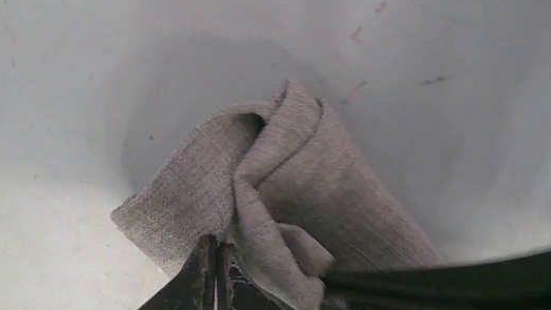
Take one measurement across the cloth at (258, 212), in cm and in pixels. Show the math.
Physical size ≈ 6.5 cm
Edges: (196, 129), (322, 299)
Apparent size = sqrt((322 - 196)^2 + (299 - 129)^2) = 212 px
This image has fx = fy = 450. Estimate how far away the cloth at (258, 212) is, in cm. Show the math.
Distance from the camera = focal length * physical size / apparent size = 450 * 6.5 / 212 = 13.8 cm
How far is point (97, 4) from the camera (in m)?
0.15
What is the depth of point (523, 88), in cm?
16.7
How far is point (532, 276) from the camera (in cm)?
10.6
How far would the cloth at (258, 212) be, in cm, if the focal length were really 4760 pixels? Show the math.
Distance from the camera = focal length * physical size / apparent size = 4760 * 6.5 / 212 = 145.9 cm
